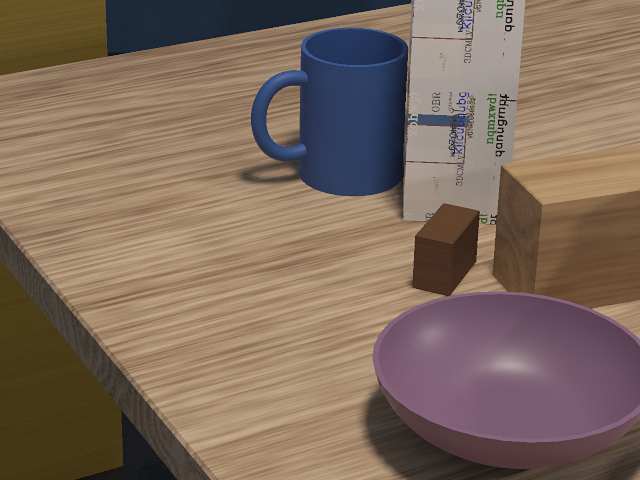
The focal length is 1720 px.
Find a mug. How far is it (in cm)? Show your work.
Location: (344, 111)
Endpoints: (324, 192), (332, 29)
Size in pixels = sqrt((332 - 324)^2 + (192 - 29)^2) = 163 px
Actual size: about 10.9 cm
Depth = focal length * actual size / size in pixels = 1720 * 10.9 / 163 = 115.0 cm
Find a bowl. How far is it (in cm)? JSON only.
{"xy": [511, 377], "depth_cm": 92.5}
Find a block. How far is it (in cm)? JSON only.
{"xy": [445, 249], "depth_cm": 99.8}
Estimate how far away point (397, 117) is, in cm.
111.7
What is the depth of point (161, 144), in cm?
119.2
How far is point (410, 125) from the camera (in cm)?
106.5
